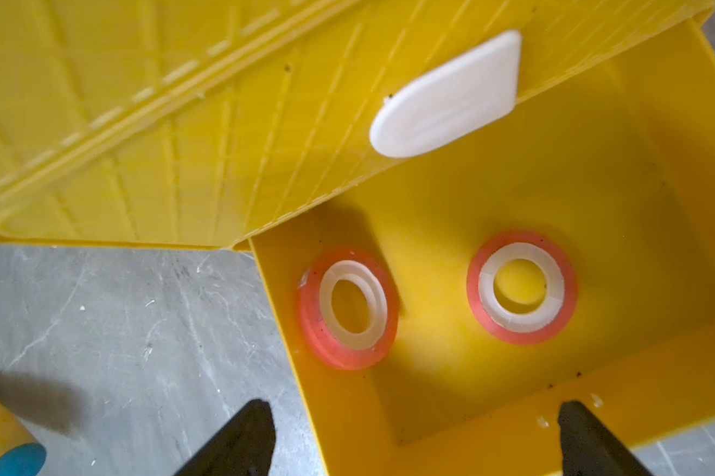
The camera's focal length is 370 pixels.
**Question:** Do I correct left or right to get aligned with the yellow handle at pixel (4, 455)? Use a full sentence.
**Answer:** To line up with the yellow handle at pixel (4, 455), the gripper must shift left.

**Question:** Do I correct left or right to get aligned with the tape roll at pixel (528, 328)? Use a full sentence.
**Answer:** To line up with the tape roll at pixel (528, 328), the gripper must shift right.

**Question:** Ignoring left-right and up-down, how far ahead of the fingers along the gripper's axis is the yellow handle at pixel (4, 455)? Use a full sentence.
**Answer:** Looking down the gripper's axis, the fingertips are behind the yellow handle at pixel (4, 455) by 6.1 centimeters.

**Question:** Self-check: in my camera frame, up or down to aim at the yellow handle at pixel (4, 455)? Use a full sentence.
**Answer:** To line up on the yellow handle at pixel (4, 455), the camera view shows the gripper should go down.

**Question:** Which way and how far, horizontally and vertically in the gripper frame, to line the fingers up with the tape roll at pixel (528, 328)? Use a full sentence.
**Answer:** To center the tape roll at pixel (528, 328) on the tool axis, the gripper moves 5.7 centimeters right and 3.9 centimeters down.

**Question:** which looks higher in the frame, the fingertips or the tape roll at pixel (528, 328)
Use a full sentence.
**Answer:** In the frame, the tape roll at pixel (528, 328) appears higher than the fingertips.

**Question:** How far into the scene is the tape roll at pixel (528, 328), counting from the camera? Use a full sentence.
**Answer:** The camera depth at the tape roll at pixel (528, 328) is 17.8 centimeters.

